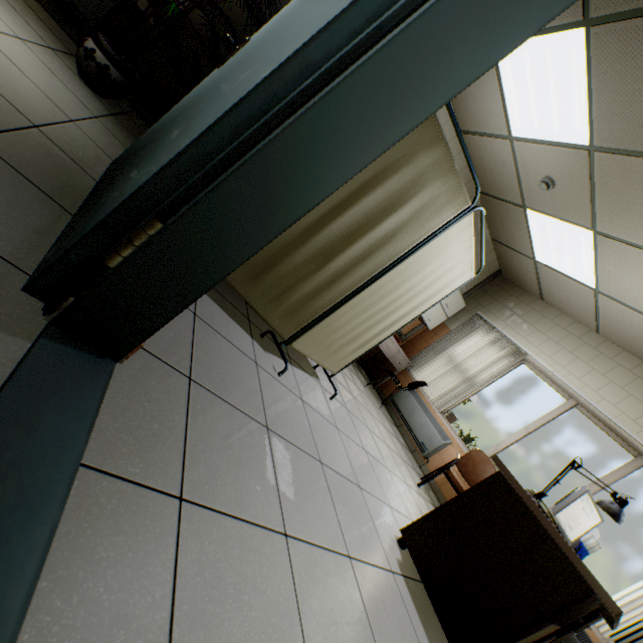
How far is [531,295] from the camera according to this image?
226 inches

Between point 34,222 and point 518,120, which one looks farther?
point 518,120

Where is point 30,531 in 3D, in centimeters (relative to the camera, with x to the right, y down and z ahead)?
(-52, 37, 57)

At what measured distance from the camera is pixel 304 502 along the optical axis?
147cm

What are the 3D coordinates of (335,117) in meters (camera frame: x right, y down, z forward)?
(0.03, -0.50, 0.79)

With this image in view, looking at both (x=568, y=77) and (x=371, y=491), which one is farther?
(x=568, y=77)

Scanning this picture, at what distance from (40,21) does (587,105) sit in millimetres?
4591

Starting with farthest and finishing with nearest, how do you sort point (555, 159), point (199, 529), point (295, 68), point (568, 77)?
1. point (555, 159)
2. point (568, 77)
3. point (199, 529)
4. point (295, 68)

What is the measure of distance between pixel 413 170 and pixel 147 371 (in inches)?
69.2

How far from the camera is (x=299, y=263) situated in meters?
2.03

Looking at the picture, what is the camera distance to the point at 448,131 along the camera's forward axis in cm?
452

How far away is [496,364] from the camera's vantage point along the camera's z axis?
525 cm

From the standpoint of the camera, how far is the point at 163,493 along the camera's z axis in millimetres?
879

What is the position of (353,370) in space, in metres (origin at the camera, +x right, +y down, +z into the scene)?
(0.53, 0.81, 5.36)

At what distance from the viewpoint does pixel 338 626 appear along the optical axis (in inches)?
45.1

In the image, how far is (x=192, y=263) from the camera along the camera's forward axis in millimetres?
886

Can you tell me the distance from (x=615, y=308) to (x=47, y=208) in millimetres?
5553

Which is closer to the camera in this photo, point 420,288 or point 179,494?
point 179,494

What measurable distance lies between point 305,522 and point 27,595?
104 cm

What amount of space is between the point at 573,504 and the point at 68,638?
3.12 metres

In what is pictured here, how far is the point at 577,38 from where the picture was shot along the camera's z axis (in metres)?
2.50

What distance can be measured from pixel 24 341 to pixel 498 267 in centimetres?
691

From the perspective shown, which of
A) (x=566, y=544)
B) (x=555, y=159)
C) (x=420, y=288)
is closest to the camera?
(x=566, y=544)
